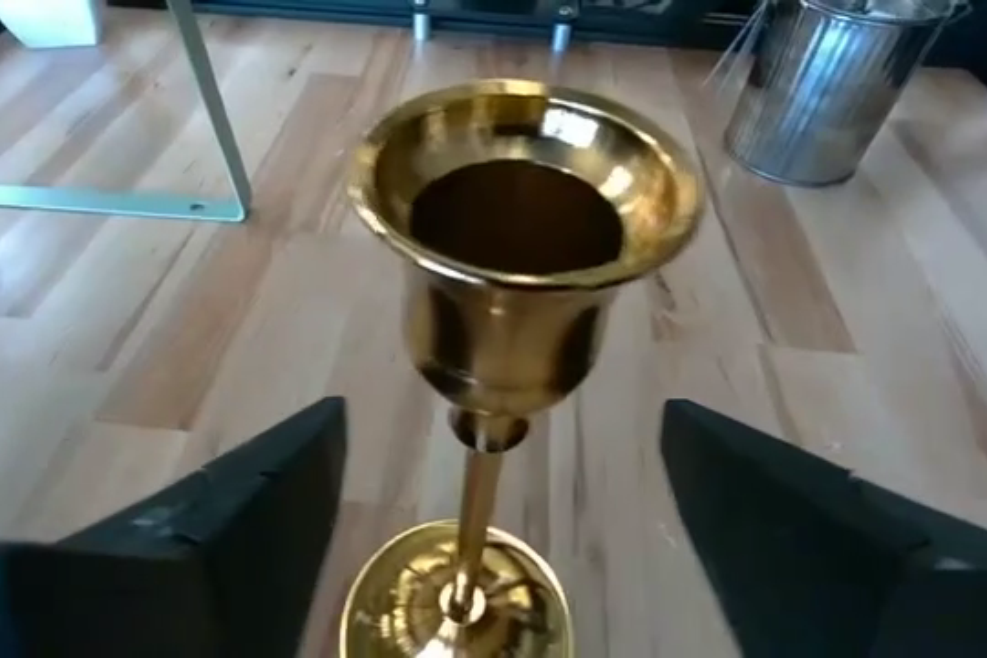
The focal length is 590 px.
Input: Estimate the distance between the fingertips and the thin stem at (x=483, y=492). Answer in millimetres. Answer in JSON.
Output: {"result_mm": 11}
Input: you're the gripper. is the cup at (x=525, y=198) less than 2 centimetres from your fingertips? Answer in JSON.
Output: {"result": false}
